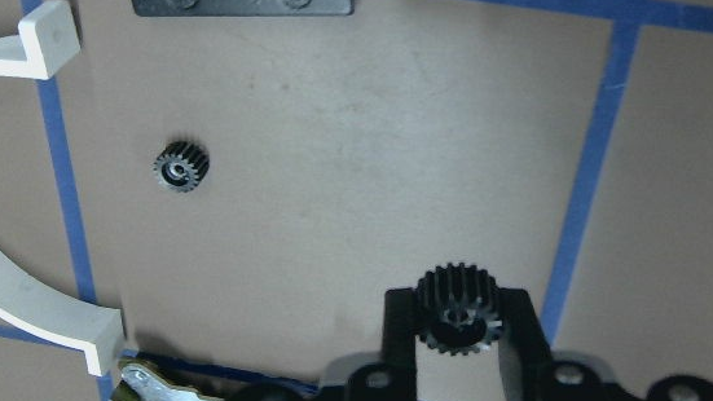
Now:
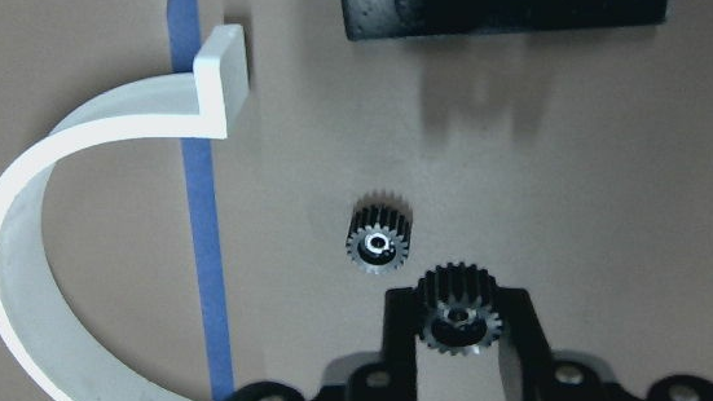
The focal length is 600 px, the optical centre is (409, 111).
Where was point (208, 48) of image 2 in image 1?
[31, 15]
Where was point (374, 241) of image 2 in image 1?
[176, 168]
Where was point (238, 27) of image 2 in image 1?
[62, 2]
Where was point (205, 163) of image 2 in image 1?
[55, 101]
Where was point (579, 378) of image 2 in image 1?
on the gripper
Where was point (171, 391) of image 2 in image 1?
[45, 283]
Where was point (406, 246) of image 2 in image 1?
[197, 172]
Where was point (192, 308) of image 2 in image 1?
[55, 215]
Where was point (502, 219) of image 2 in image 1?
[273, 156]
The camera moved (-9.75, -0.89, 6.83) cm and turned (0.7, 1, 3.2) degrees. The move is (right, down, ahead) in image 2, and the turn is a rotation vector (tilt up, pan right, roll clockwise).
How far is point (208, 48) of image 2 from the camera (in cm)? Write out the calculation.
In image 1: (31, 15)
Lens distortion: small
Without the rotation = (31, 15) rotated by (-0.7, -1, -3.2) degrees = (12, 43)
Parallax in x = 12 − 208 = -196 px
Pixels from centre = 12 − 409 = -397 px
Depth = (focal length × move right − pixels from centre × move ahead) / parallax = (600 × (-9.75) − (-397) × 6.83) / (-196) = (-5850 − (-2711.51)) / (-196) = -3138.49 / (-196) = 16.0 cm
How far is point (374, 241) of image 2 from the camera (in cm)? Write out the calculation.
In image 1: (176, 168)
Lens distortion: small
Without the rotation = (176, 168) rotated by (-0.7, -1, -3.2) degrees = (167, 189)
Parallax in x = 167 − 374 = -207 px
Pixels from centre = 167 − 409 = -242 px
Depth = (focal length × move right − pixels from centre × move ahead) / parallax = (600 × (-9.75) − (-242) × 6.83) / (-207) = (-5850 − (-1652.86)) / (-207) = -4197.14 / (-207) = 20.3 cm
